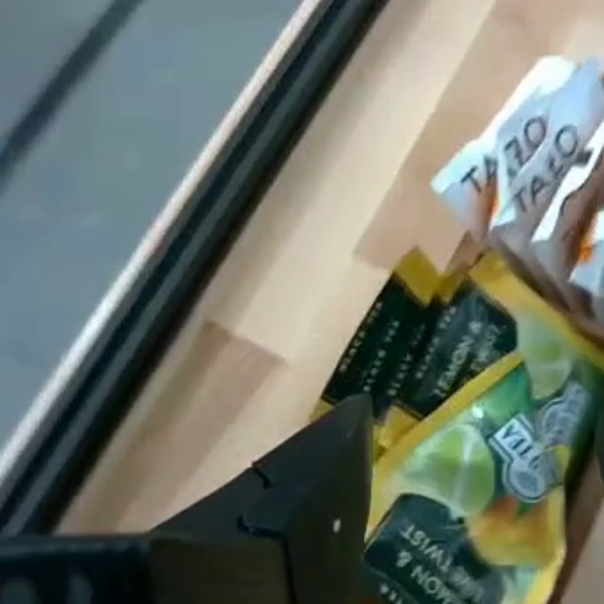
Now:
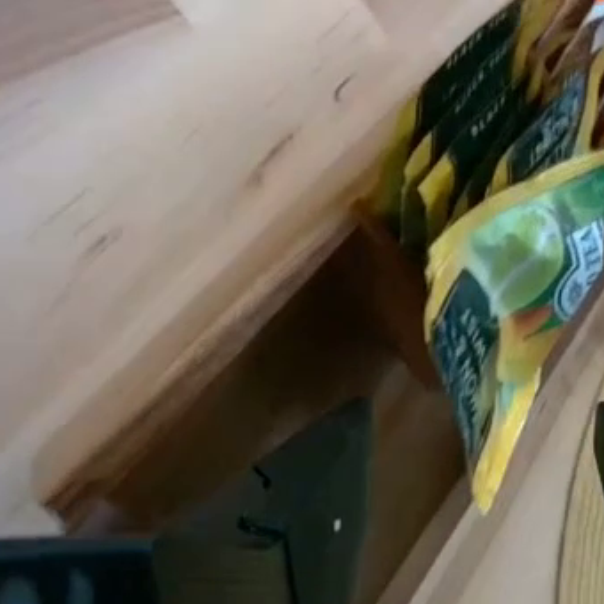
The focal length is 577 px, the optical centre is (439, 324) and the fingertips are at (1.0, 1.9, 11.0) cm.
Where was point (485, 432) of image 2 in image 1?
out of view
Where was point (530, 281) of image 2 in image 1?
[478, 481]
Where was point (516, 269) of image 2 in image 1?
[459, 476]
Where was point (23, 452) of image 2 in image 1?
out of view
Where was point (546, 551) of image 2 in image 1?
out of view
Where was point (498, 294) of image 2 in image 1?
[456, 498]
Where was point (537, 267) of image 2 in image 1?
[474, 471]
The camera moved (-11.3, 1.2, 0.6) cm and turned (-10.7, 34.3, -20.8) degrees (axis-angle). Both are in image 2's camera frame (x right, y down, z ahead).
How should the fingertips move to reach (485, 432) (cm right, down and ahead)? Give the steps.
Same point in image 1: out of view, so can't triangulate
Estimated depth ≈ 12.3 cm
Right of the camera = (x - centre x) · depth / focal length = (485 - 439) · 12.3 / 577 = 1.0 cm
Down from the camera = (y - centre y) · depth / focal length = (432 - 324) · 12.3 / 577 = 2.3 cm
Offset = (right, down, depth) - fingertips = (1.0, 2.3, 12.3) - (1.0, 1.9, 11.0) = (0.0, 0.4, 1.3) cm
Is that point where the fingertips would close? maybe
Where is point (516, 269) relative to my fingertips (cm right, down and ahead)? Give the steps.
Same point in image 1: (459, 476)
Lens distortion: small
With the camera's turn undone = (459, 476) rotated by (10.7, -34.3, 20.8) degrees = (38, 309)
Parallax in x = 38 - 516 = -478 px
Pixels from centre = 38 - 439 = -401 px
Depth = (focal length · move right - pixels from centre · move ahead) / parallax = (577 · (-11.3) - (-401) · 0.6) / (-478) = (-6520.1 - (-240.6)) / (-478) = -6279.5 / (-478) = 13.1 cm
Right of the camera = (x - centre x) · depth / focal length = (516 - 439) · 13.1 / 577 = 1.7 cm
Down from the camera = (y - centre y) · depth / focal length = (269 - 324) · 13.1 / 577 = -1.2 cm
Offset = (right, down, depth) - fingertips = (1.7, -1.2, 13.1) - (1.0, 1.9, 11.0) = (0.7, -3.1, 2.1) cm
Is that point where the fingertips would close? no
